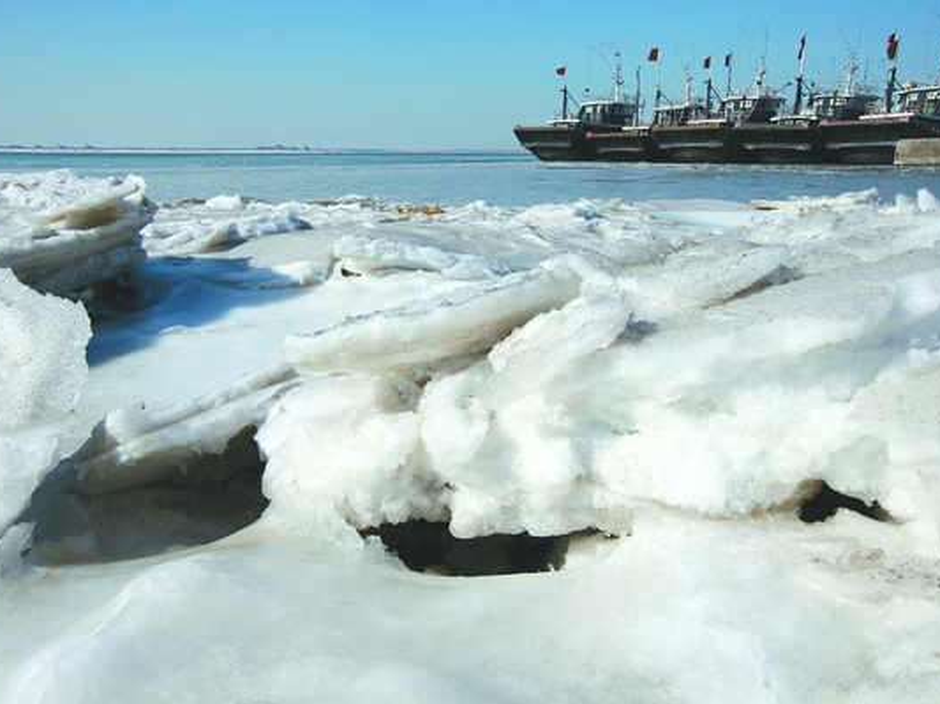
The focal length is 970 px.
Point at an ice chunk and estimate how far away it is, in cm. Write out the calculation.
Location: (434, 323)
Opposite edges: (293, 362), (579, 284)
Size in the image = sqrt((579 - 293)^2 + (362 - 284)^2) = 296 px
Physical size ≈ 110.0 cm
Depth = focal length * physical size / size in the image = 970 * 110.0 / 296 = 360.5 cm
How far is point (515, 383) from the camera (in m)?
3.507
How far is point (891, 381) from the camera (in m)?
3.474
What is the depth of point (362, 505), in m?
3.579
